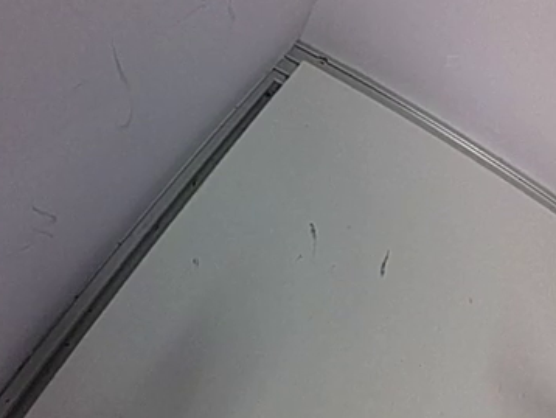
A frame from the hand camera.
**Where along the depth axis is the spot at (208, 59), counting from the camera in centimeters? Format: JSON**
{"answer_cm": 34.4}

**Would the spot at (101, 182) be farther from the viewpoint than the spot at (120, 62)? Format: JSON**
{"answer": true}

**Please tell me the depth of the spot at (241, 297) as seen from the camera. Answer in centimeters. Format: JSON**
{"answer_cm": 36.0}

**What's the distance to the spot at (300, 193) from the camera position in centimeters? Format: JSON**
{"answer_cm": 43.5}

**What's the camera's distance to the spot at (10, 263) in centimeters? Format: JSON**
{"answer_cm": 22.0}

